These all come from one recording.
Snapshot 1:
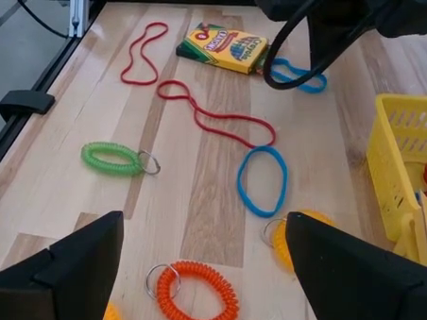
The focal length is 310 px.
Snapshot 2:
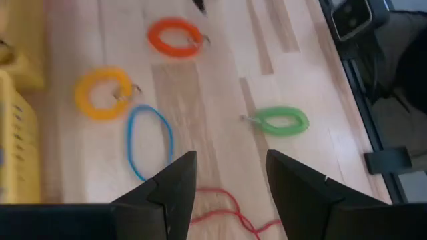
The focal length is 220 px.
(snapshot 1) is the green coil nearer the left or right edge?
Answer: left
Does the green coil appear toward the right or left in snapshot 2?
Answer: right
